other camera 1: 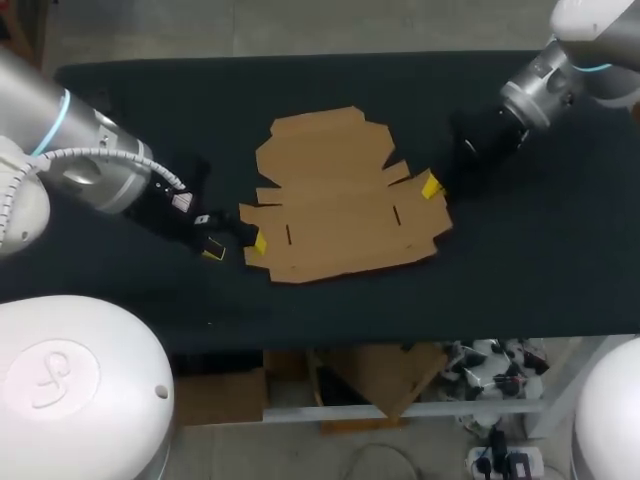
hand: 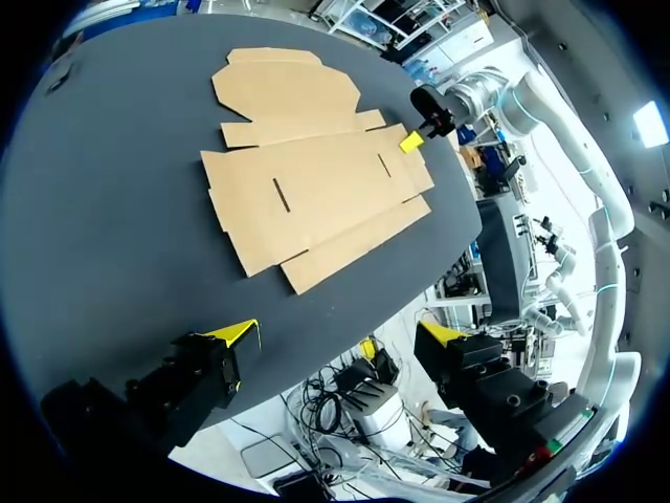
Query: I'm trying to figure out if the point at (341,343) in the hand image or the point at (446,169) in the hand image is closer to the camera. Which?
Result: The point at (341,343) in the hand image.
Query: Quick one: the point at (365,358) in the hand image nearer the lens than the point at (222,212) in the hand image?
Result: No.
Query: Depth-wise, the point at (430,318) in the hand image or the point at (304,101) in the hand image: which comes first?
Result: The point at (304,101) in the hand image.
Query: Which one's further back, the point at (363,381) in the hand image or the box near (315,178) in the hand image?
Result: The point at (363,381) in the hand image.
